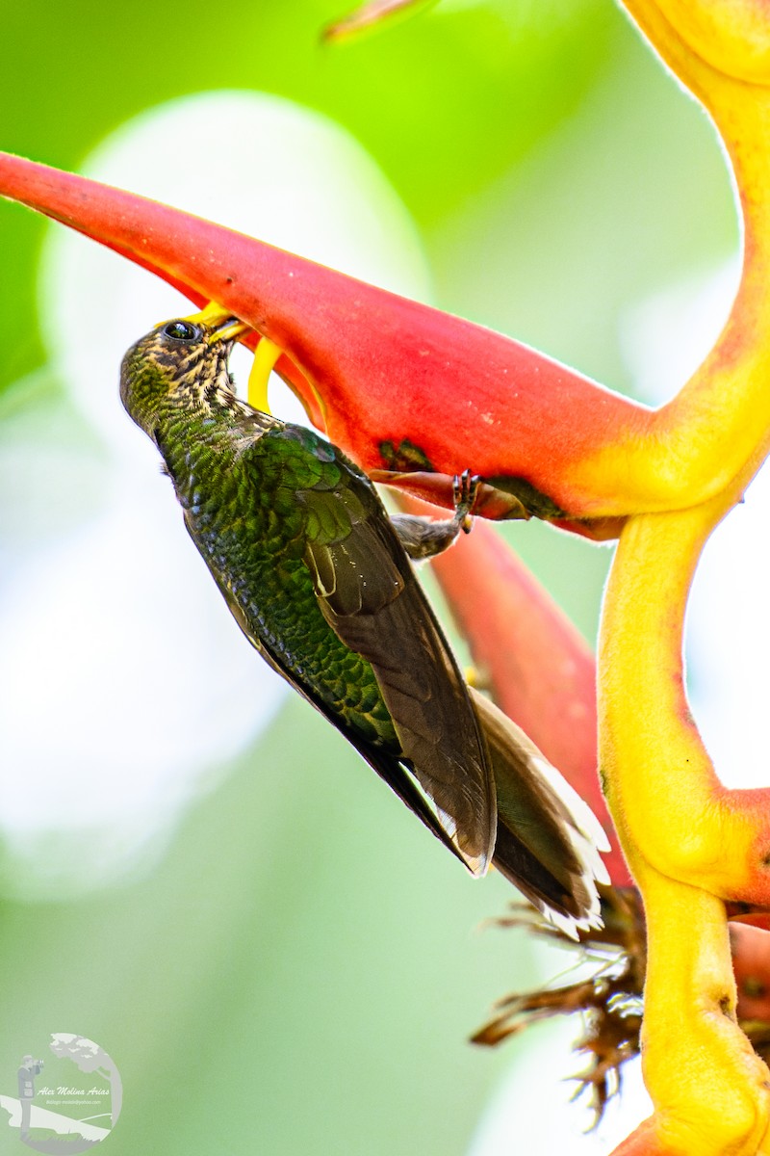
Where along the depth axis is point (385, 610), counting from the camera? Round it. 0.18 m
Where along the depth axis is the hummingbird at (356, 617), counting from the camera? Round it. 0.19 m
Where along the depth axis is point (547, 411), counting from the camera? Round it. 0.15 m
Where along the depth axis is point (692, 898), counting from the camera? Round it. 0.15 m
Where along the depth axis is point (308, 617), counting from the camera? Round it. 0.20 m
